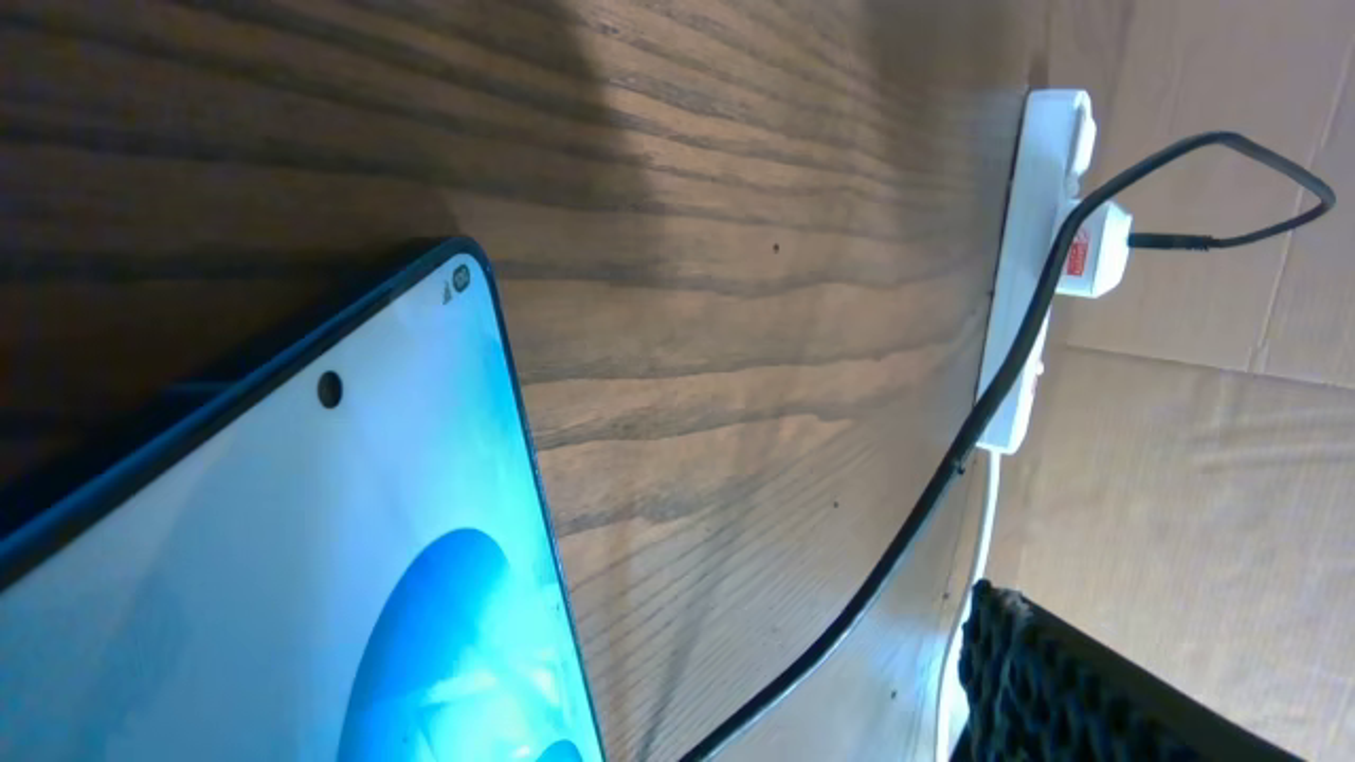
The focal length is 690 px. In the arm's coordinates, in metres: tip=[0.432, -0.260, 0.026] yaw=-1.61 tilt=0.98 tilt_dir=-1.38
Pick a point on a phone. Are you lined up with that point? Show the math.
Phone: pixel (284, 593)
Going straight down, the gripper lands at: (532, 562)
Error right in the image ~ -0.038 m
Error up in the image ~ 0.015 m, after correcting for the viewing angle (in raw pixels, the point is below the landing spot)
Image right, in the arm's axes = (cos(yaw), sin(yaw)) = (cos(-1.61), sin(-1.61)) = (-0.039, -0.999)
Image up, in the arm's axes = (-sin(yaw), cos(yaw)) = (0.999, -0.039)
Move = error right * image right + error up * image up = -0.038 * (-0.039, -0.999) + 0.015 * (0.999, -0.039) = (0.016, 0.037) m
Target = tip + move = (0.432, -0.260) + (0.016, 0.037) = (0.448, -0.223) m
Length of the move = sqrt(0.016**2 + 0.037**2) = 0.040 m
Lined up (within 0.02 m)? 0.040 >= 0.02, so no
